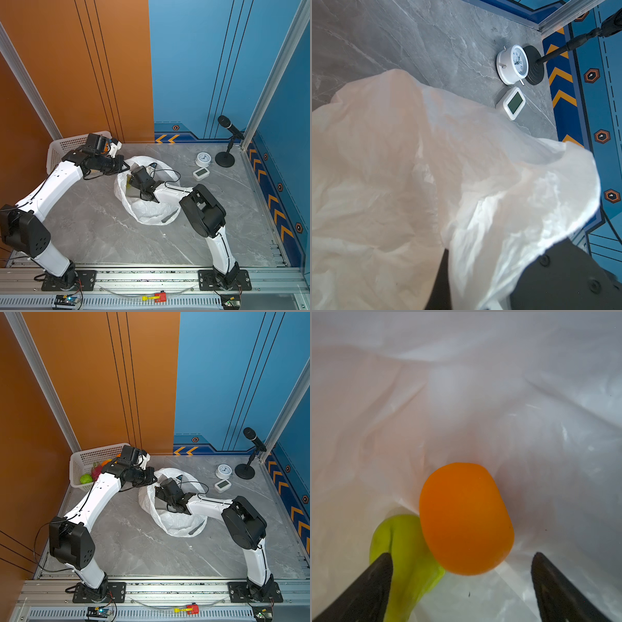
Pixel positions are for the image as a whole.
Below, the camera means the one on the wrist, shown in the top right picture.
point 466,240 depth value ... 9.1 cm
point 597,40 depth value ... 58.3 cm
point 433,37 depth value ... 35.5 cm
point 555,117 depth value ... 72.4 cm
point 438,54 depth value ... 36.0 cm
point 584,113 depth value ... 65.0 cm
